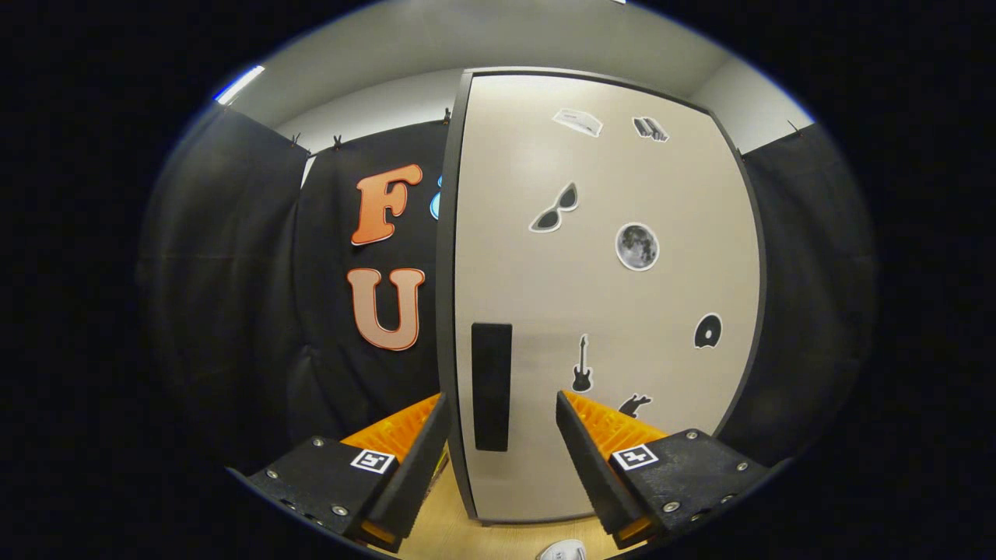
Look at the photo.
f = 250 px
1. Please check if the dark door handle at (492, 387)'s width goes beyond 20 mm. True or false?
true
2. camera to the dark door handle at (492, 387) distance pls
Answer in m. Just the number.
0.206
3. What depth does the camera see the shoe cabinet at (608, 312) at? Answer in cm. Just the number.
20.4
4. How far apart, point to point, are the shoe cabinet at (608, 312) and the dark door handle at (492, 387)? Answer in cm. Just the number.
12.4
